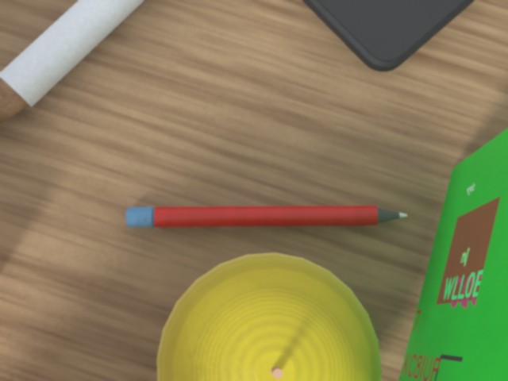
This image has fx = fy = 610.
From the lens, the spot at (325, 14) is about 9.9 in away.
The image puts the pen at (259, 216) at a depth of 9.1 in.
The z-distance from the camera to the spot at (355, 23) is 9.8 in.
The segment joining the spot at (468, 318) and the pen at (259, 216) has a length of 3.4 in.
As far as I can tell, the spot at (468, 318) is 7.0 in from the camera.
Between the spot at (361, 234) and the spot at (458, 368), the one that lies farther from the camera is the spot at (361, 234).
